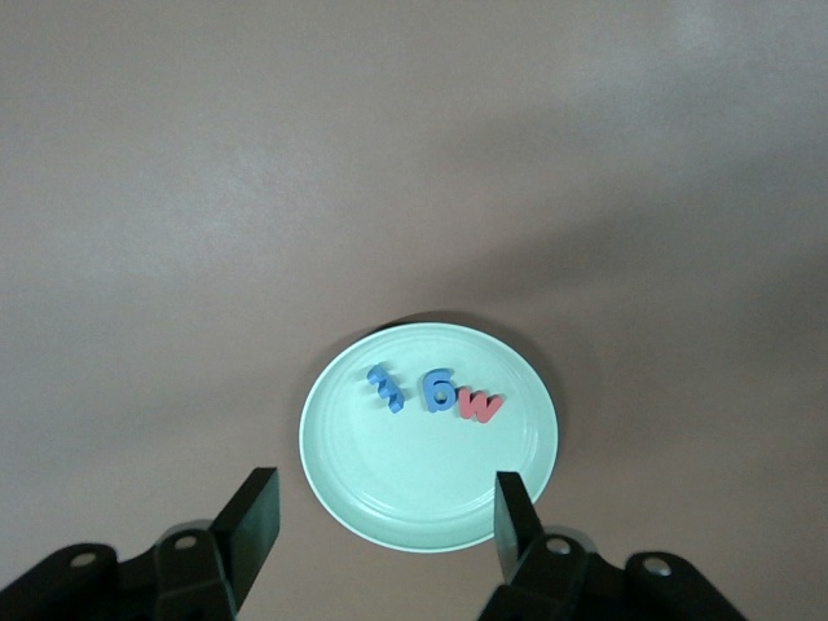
Left of the end effector or right of it, where's the red m-like letter at <479, 406>?
right
